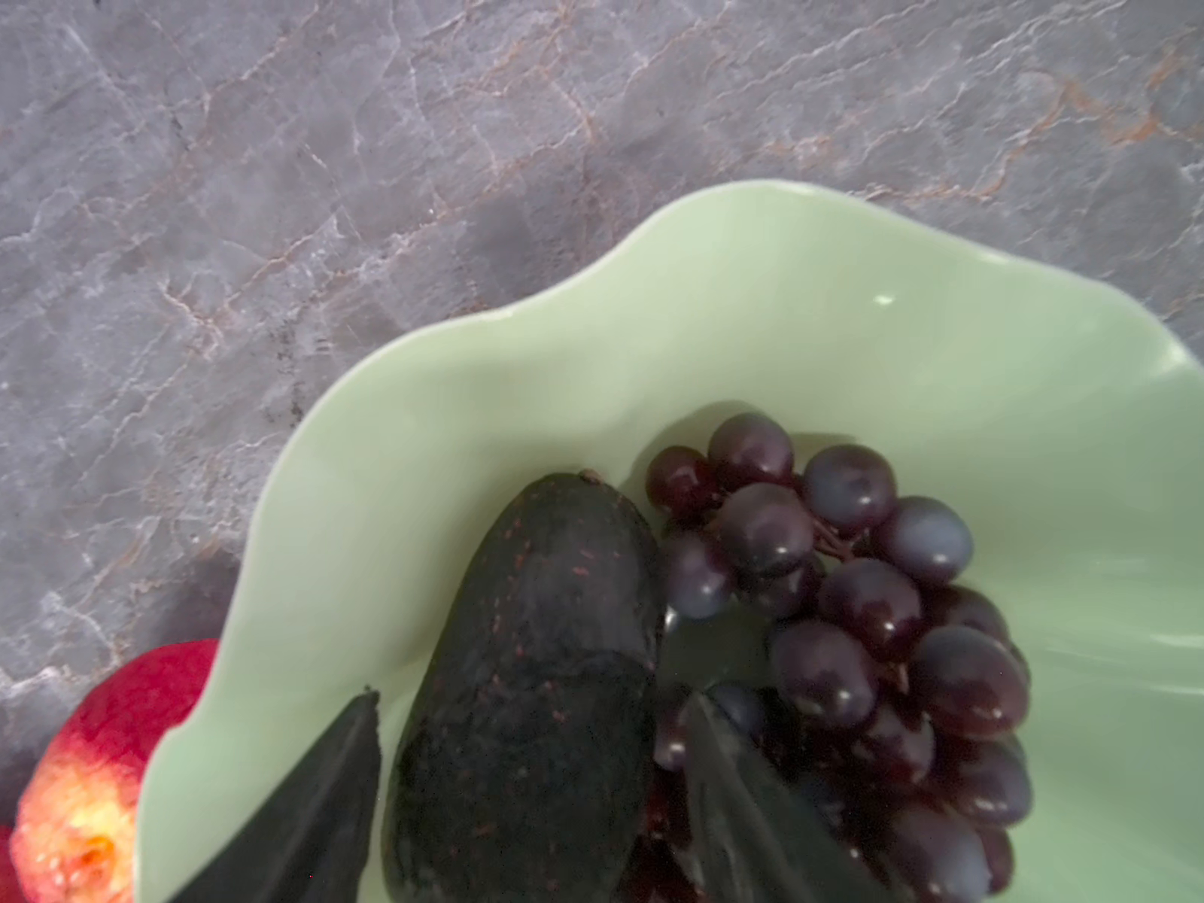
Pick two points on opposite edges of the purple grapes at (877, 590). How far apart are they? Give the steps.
Actual span ≈ 1.5 cm
Edges: (852, 631), (893, 566)
Span in the image = √((893 - 852)² + (631 - 566)²) = 77 px
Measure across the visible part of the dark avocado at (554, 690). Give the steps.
Actual span ≈ 4.4 cm
Edges: (421, 685), (654, 695)
Span in the image = √((654 - 421)² + (695 - 685)²) = 233 px
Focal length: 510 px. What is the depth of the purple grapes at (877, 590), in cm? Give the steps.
Distance = focal length · actual span / span in the image = 510 · 1.5 / 77 = 9.9 cm
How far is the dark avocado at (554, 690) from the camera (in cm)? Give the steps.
Distance = focal length · actual span / span in the image = 510 · 4.4 / 233 = 9.6 cm
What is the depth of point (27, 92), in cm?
13.4
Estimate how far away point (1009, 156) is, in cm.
14.6
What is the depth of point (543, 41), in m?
0.139
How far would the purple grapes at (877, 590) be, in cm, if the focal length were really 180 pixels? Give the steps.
Distance = focal length · actual span / span in the image = 180 · 1.5 / 77 = 3.5 cm
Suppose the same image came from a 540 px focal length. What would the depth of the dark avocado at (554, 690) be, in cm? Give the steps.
Distance = focal length · actual span / span in the image = 540 · 4.4 / 233 = 10.2 cm
